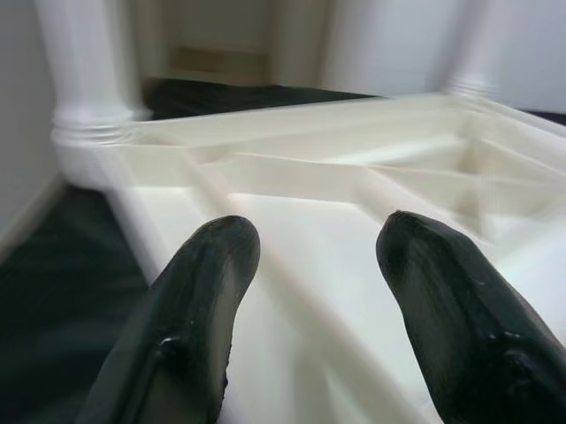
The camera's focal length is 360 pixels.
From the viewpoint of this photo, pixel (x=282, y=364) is 0.133m away.
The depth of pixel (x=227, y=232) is 0.086m.
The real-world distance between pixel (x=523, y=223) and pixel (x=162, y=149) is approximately 0.241m.
